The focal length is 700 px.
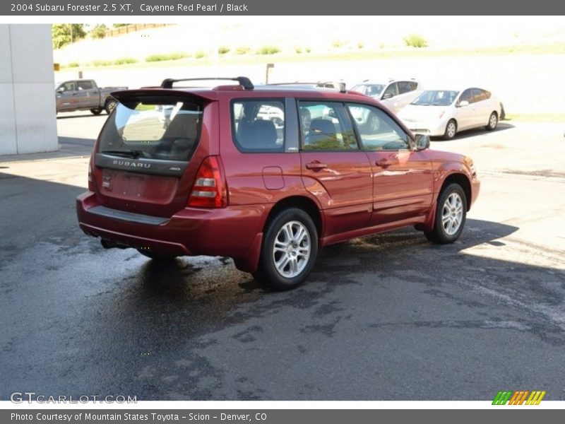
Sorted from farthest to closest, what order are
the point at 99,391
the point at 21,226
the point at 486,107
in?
the point at 486,107
the point at 21,226
the point at 99,391

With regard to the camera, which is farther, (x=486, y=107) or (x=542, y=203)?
(x=486, y=107)

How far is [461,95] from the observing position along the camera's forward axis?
74.8 feet

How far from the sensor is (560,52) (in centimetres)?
3150

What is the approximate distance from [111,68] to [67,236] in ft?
165

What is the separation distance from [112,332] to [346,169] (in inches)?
106

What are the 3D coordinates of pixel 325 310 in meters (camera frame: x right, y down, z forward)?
(0.36, 0.81, 5.79)

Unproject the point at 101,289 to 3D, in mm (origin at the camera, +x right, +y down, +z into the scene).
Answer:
(-1646, 703, 6391)

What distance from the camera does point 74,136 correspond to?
23.7 m

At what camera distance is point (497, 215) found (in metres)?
9.92

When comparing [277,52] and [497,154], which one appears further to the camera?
[277,52]

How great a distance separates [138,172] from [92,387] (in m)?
2.18

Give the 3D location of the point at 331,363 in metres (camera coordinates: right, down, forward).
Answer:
(0.33, 1.01, 4.70)

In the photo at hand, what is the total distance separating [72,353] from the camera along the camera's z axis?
4.85 metres

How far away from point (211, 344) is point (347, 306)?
4.51 feet

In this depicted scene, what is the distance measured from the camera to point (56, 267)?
23.4 feet

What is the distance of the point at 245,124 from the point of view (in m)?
6.00

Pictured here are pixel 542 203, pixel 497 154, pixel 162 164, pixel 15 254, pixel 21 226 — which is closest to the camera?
pixel 162 164

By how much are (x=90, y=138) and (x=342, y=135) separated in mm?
17307

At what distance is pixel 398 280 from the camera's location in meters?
6.65

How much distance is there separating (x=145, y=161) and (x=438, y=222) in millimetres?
3581

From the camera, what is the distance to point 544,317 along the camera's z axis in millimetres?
5629
